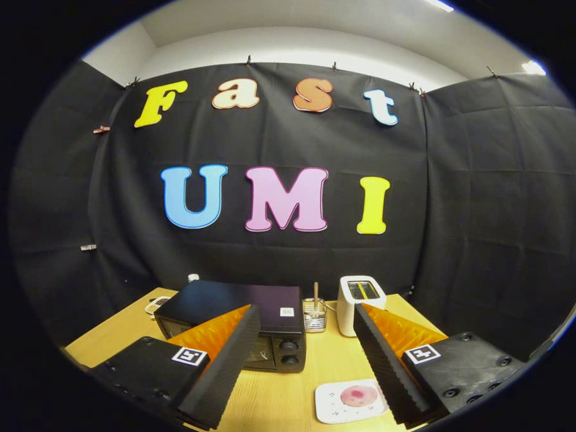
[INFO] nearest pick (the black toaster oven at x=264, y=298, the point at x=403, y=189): black toaster oven at x=264, y=298
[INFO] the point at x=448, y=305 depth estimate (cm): 72.3
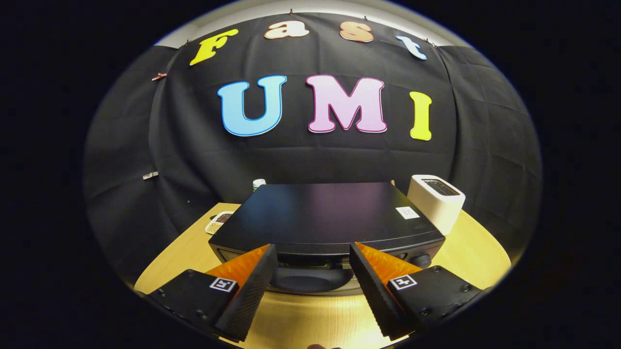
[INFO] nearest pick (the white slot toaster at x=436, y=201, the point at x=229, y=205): white slot toaster at x=436, y=201
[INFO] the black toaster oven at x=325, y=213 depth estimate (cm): 22.6
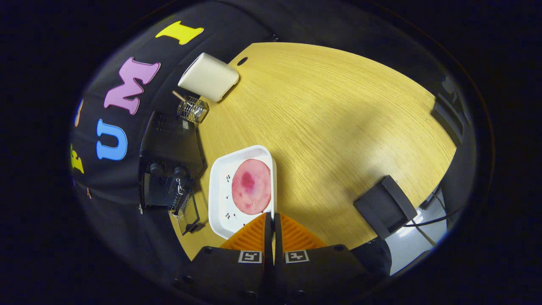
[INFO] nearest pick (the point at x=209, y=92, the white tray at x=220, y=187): white tray at x=220, y=187
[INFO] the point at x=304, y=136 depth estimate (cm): 20.6
